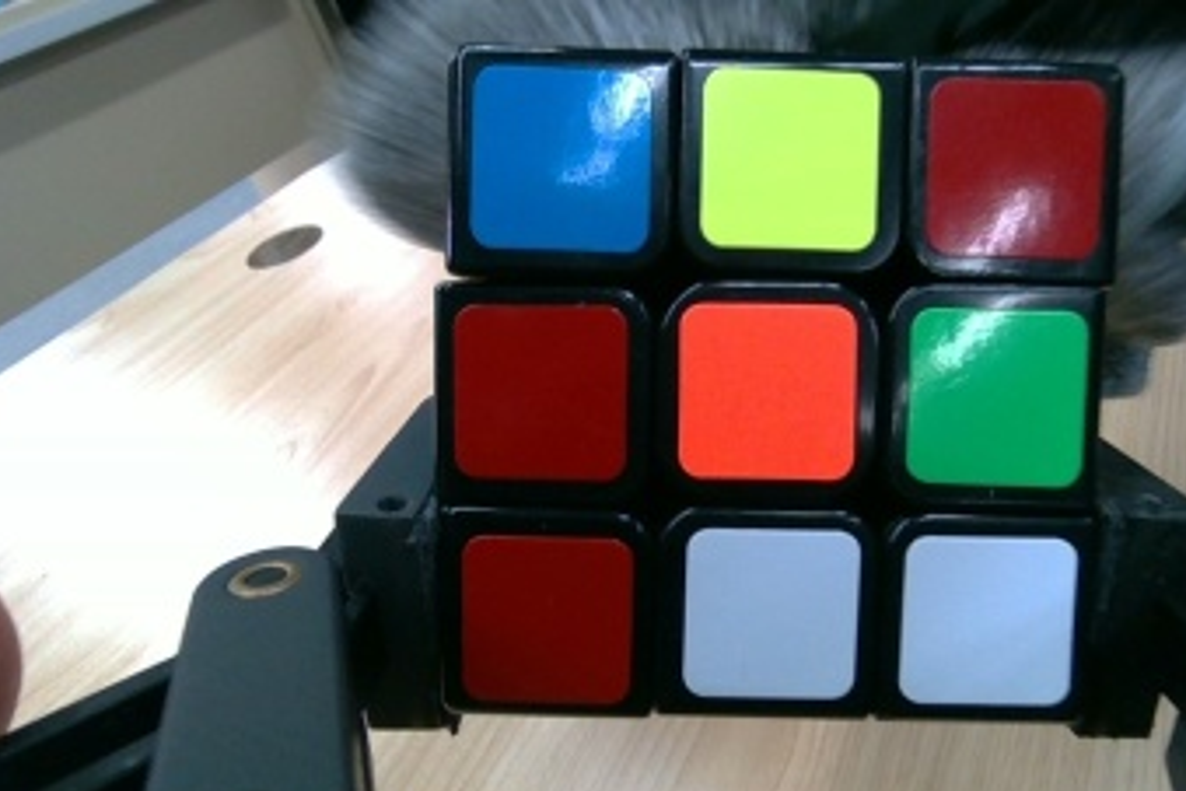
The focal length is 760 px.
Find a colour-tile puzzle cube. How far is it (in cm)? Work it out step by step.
Pixel: (771, 320)
Opposite edges: (440, 377), (1097, 395)
Apparent size = √((1097 - 440)² + (395 - 377)²) = 657 px
Physical size ≈ 6.2 cm
Depth = focal length · physical size / apparent size = 760 · 6.2 / 657 = 7.2 cm
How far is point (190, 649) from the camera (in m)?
0.062
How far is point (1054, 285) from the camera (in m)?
0.070
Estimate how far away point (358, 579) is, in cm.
7.5
